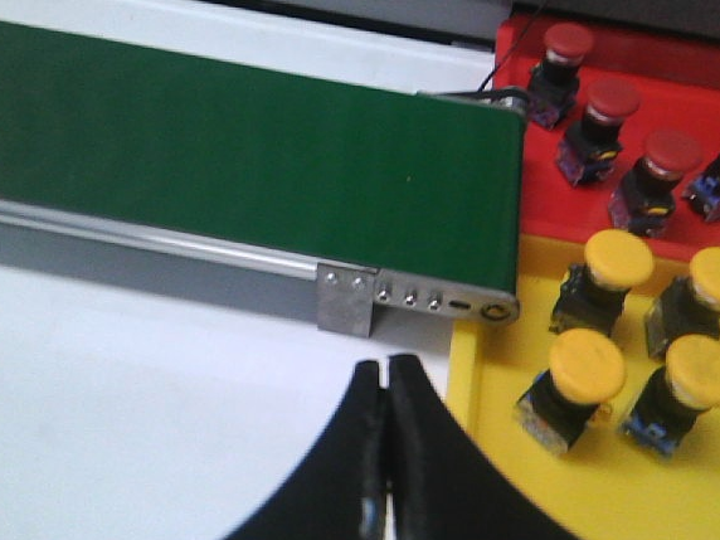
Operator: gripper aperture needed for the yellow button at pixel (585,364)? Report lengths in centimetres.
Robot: 3.7 centimetres
